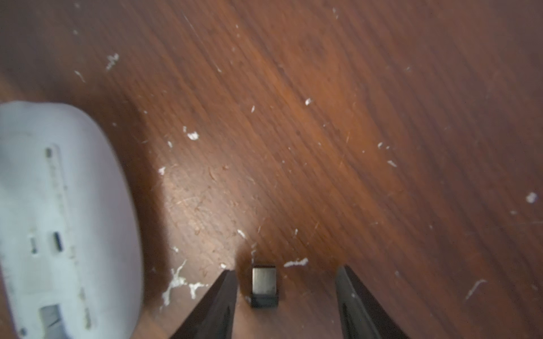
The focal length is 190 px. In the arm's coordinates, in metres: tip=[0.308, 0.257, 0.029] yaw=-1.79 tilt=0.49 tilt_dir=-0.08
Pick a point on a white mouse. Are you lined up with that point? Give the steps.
White mouse: at (70, 246)
Where the gripper would land: (280, 271)
Offset right in the image ≈ -0.084 m
Offset up in the image ≈ 0.021 m
Image right, in the arm's axes = (cos(yaw), sin(yaw)) = (cos(-1.79), sin(-1.79)) = (-0.217, -0.976)
Image up, in the arm's axes = (-sin(yaw), cos(yaw)) = (0.976, -0.217)
Move = offset right × image right + offset up × image up = -0.084 × (-0.217, -0.976) + 0.021 × (0.976, -0.217) = (0.039, 0.077) m
New position = tip + move = (0.308, 0.257) + (0.039, 0.077) = (0.347, 0.334) m
Distance to move = √(0.039² + 0.077²) = 0.086 m
Lined up (within 0.02 m)? 0.086 ≥ 0.02, so no
